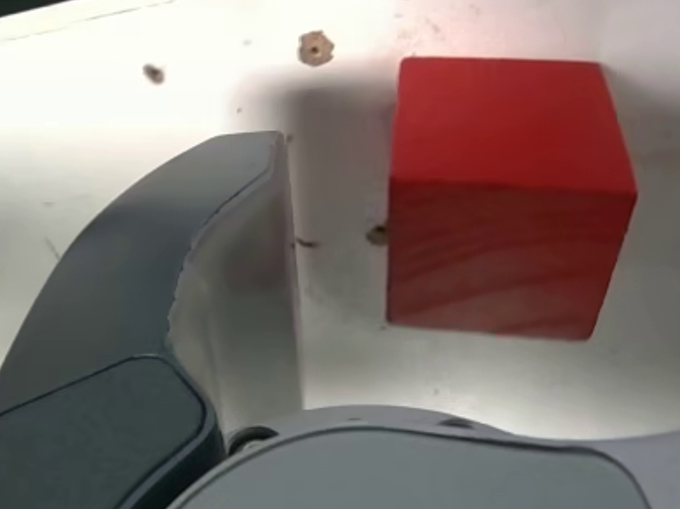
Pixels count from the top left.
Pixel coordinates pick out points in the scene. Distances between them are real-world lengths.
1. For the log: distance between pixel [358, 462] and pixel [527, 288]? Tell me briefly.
The estimated distance from pixel [527, 288] to pixel [358, 462] is 7 cm.
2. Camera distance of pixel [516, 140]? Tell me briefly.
Measured from the camera, pixel [516, 140] is 12 cm away.
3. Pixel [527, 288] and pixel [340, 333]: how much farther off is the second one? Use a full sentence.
The distance from the camera to pixel [340, 333] exceeds that to pixel [527, 288] by 9 cm.
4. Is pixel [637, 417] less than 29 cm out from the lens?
yes
